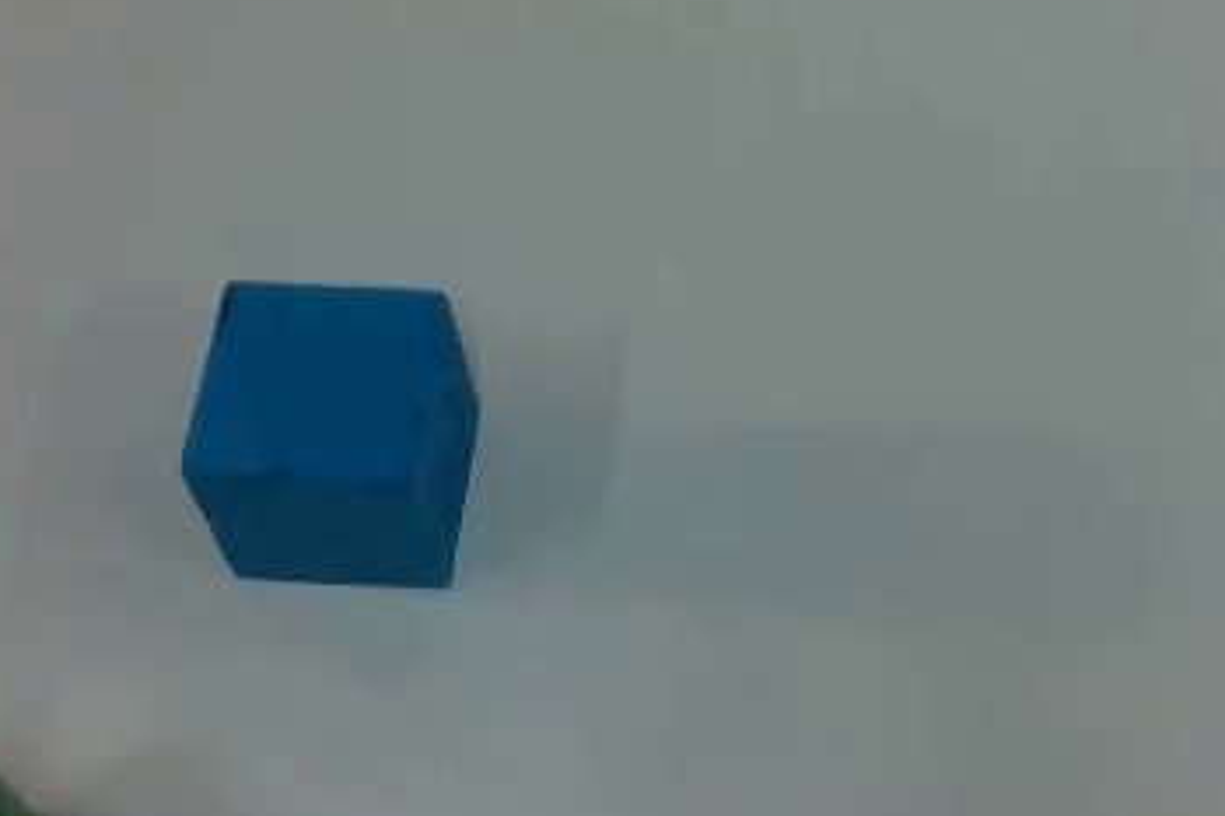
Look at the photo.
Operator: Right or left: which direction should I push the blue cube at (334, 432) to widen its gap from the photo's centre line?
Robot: Left
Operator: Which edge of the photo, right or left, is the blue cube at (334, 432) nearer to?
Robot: Left
